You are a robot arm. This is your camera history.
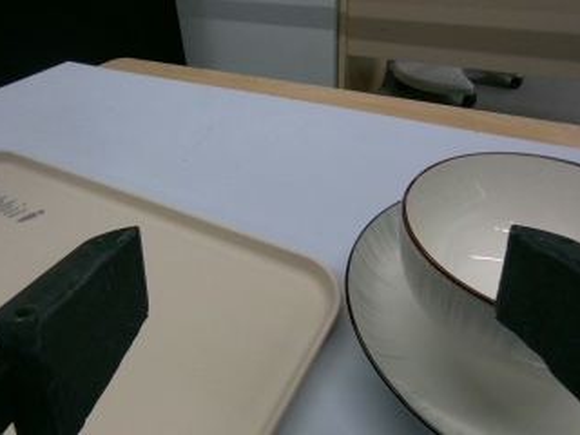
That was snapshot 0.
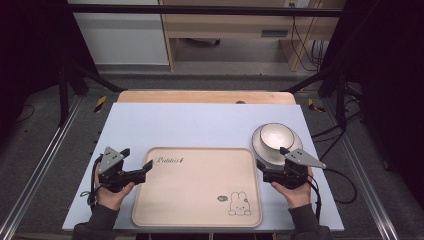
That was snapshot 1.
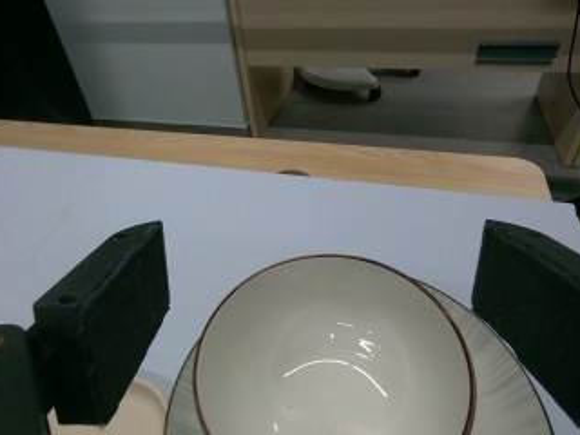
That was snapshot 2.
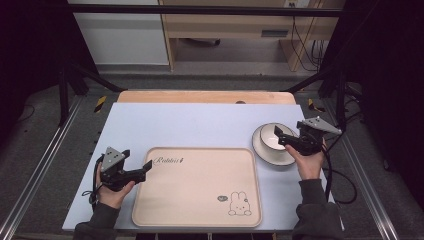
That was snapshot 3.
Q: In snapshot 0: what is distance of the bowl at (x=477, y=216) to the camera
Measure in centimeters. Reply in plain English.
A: The distance from the camera to the bowl at (x=477, y=216) is 21.3 centimeters.
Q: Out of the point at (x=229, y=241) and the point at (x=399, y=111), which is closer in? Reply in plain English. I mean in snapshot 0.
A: Comparing the point at (x=229, y=241) with the point at (x=399, y=111), the nearer to the camera is the point at (x=229, y=241).
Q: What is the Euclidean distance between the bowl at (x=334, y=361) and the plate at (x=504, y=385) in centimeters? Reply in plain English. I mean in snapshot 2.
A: The Euclidean distance from the bowl at (x=334, y=361) to the plate at (x=504, y=385) measures 8.7 centimeters.
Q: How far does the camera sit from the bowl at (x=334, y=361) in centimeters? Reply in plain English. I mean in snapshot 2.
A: Seen from the camera, the bowl at (x=334, y=361) lies at a depth of 22.5 centimeters.
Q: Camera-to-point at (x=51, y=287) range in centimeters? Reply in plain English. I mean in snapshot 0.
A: From where the picture was taken, the point at (x=51, y=287) is about 6.6 centimeters away.
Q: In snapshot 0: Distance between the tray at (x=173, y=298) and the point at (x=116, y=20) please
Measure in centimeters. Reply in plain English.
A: From the tray at (x=173, y=298) to the point at (x=116, y=20) it is 135.5 centimeters.
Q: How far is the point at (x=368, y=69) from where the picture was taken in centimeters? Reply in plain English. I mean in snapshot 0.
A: The point at (x=368, y=69) has a depth from the camera of 164.3 centimeters.
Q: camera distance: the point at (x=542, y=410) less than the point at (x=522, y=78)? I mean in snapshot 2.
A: Yep.
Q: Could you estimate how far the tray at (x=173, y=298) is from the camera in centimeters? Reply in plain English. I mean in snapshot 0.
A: Looking through the camera, the tray at (x=173, y=298) is about 23.1 centimeters away.
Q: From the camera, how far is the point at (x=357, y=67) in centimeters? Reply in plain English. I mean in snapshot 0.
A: The camera is separated from the point at (x=357, y=67) by 153.7 centimeters.
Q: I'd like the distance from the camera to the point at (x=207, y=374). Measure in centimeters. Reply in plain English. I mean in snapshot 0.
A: The camera sees the point at (x=207, y=374) at a depth of 19.3 centimeters.
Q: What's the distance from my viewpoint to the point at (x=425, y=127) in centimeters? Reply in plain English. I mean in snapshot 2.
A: The depth of the point at (x=425, y=127) is 149.0 centimeters.
